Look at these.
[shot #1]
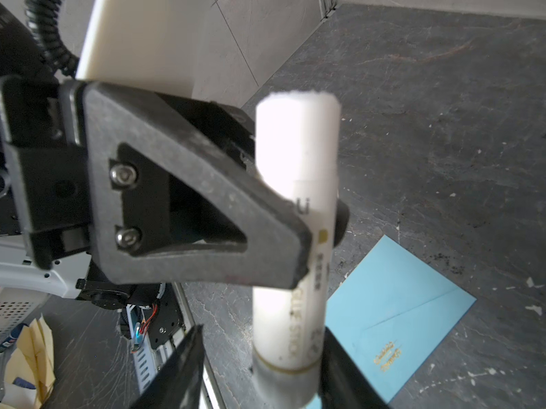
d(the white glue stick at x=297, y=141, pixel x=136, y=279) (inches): 3
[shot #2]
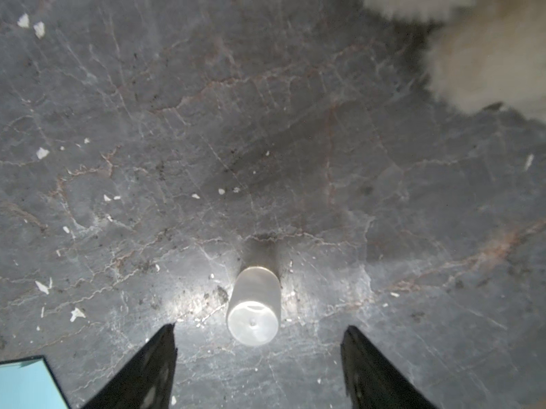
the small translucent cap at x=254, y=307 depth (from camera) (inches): 4
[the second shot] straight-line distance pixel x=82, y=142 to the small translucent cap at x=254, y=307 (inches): 4
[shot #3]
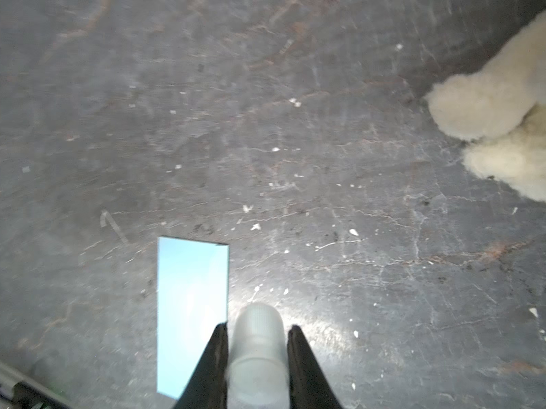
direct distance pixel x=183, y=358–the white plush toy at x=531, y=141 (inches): 17
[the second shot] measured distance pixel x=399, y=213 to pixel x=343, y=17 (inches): 3
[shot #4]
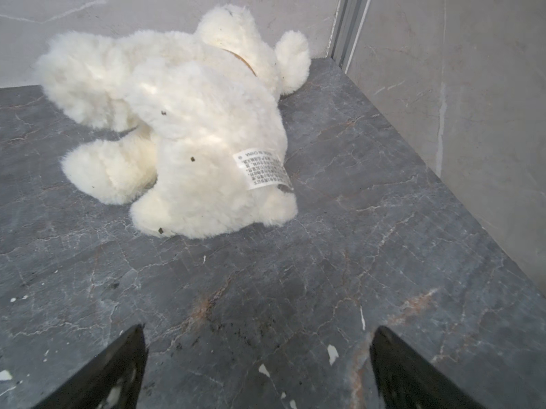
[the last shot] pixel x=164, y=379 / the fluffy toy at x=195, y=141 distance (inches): 5
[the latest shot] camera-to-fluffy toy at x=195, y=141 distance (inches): 5
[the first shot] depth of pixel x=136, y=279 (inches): 3
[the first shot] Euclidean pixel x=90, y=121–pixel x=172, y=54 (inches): 2
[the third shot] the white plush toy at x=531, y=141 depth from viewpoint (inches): 7
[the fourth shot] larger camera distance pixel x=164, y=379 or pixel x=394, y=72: pixel x=394, y=72
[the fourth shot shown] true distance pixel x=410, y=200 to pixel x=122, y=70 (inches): 10
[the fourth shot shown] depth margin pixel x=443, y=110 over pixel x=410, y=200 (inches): 3
